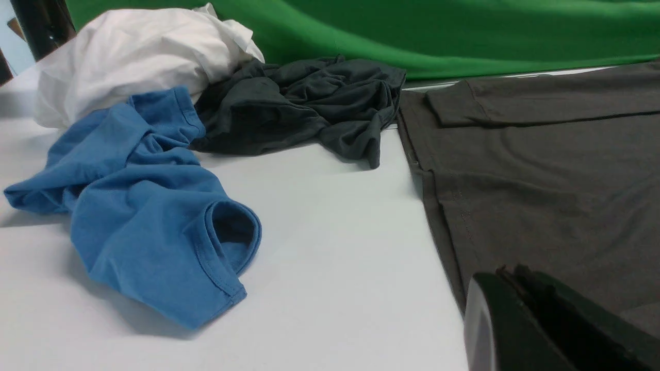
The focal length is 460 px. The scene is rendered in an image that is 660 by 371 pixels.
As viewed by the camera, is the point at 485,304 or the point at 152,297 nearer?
the point at 485,304

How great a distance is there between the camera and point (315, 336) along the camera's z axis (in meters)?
0.302

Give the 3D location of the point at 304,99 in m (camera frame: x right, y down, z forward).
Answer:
(-0.031, -0.104, 0.526)

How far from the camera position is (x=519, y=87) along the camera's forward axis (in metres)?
0.601

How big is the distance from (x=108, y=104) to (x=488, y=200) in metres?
0.376

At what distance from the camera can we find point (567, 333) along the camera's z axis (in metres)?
0.091

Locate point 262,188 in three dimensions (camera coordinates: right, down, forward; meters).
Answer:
(-0.068, -0.003, 0.456)

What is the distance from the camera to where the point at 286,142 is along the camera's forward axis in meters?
0.516

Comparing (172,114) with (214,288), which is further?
(172,114)

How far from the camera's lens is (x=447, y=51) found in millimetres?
629

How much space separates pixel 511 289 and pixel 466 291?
224 millimetres

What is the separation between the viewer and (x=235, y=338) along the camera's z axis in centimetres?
30.5

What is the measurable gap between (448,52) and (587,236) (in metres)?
0.351

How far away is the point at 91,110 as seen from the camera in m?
0.467

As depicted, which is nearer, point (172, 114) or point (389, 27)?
point (172, 114)

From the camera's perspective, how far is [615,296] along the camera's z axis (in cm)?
31.1

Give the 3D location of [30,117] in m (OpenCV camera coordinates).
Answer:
(-0.429, -0.106, 0.666)

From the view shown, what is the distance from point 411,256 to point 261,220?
0.136m

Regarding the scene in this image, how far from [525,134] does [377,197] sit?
0.190 meters

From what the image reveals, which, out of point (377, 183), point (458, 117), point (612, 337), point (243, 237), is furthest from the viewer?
point (458, 117)

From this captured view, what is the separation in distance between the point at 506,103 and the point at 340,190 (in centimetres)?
26.5

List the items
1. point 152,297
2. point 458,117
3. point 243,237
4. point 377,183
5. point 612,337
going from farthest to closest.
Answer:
point 458,117
point 377,183
point 243,237
point 152,297
point 612,337

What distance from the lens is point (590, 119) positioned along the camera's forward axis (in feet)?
1.726
